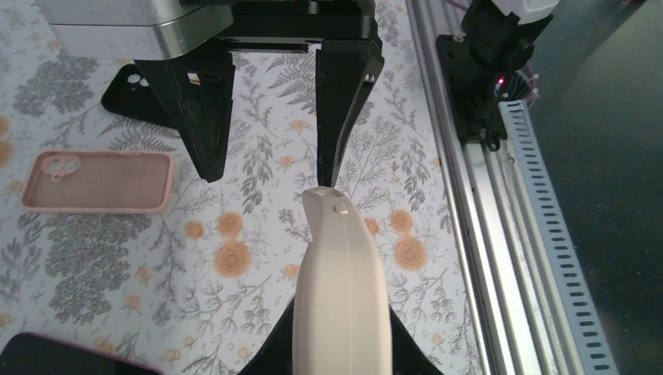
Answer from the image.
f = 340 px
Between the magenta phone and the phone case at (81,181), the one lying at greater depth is the phone case.
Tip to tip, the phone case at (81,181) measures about 15.7 cm.
